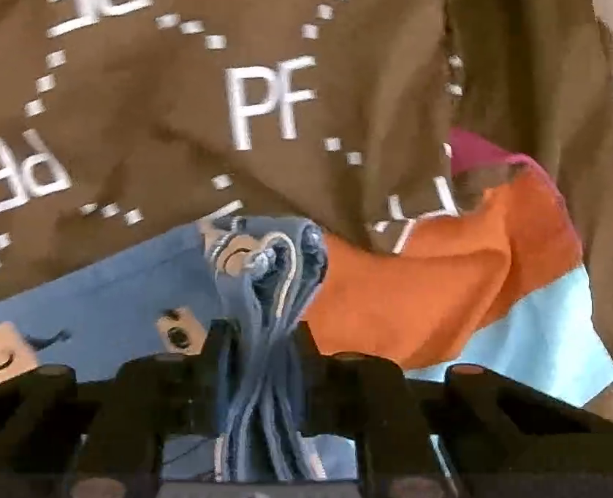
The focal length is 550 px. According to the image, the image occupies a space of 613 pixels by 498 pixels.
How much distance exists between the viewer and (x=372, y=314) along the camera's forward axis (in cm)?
18.7

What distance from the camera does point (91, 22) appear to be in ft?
0.468

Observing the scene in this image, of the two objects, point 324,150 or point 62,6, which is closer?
point 62,6

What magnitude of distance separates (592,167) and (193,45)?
16.2 cm

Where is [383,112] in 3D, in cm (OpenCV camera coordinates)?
(2.5, -4.4, 16.9)

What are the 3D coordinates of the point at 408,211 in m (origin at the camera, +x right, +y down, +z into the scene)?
(0.033, -0.012, 0.172)

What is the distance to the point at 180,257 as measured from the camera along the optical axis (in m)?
0.174

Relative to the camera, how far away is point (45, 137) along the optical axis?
0.161 m

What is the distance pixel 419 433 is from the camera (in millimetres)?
75

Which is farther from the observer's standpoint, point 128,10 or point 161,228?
point 161,228

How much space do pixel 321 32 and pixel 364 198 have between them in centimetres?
5.6

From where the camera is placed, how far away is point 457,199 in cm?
17.0

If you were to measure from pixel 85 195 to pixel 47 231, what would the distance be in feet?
0.059

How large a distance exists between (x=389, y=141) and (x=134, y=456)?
0.430 ft

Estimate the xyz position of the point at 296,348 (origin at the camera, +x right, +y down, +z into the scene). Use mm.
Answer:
(-2, 21, 115)

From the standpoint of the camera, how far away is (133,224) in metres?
0.180

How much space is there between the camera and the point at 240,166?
0.172 meters

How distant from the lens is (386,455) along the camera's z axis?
0.232 ft

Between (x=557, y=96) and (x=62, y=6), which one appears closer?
(x=62, y=6)

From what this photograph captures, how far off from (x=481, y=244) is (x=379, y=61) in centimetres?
7.2

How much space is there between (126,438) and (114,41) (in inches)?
4.83
